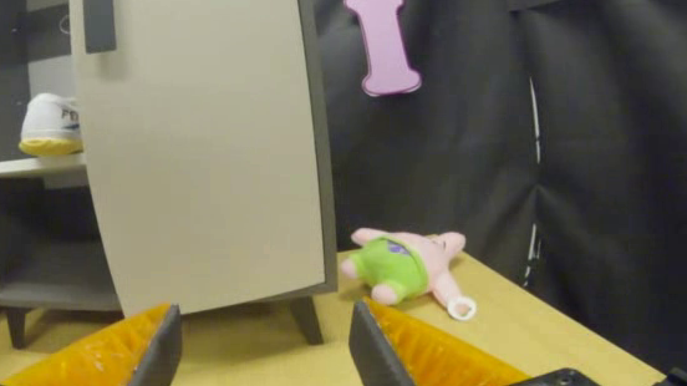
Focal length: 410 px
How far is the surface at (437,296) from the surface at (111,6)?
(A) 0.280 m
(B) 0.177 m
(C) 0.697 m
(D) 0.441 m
(C)
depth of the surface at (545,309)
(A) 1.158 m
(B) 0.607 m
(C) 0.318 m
(B)
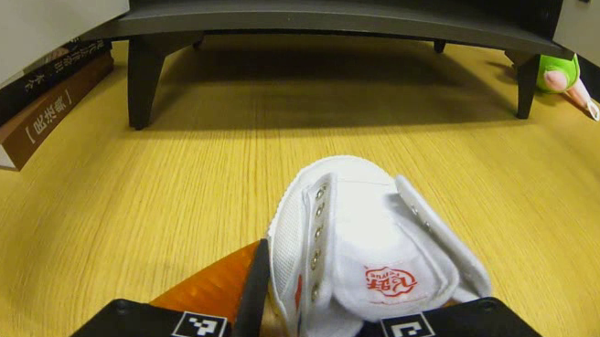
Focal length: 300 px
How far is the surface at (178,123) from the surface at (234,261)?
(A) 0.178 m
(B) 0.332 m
(A)
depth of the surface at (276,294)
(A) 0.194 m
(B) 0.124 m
(B)
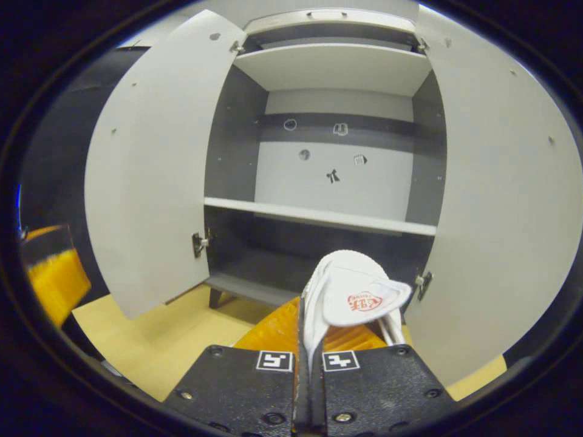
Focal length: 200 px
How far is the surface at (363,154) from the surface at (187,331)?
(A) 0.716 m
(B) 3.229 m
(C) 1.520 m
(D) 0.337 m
(A)
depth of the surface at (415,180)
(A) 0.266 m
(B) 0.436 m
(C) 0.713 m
(B)
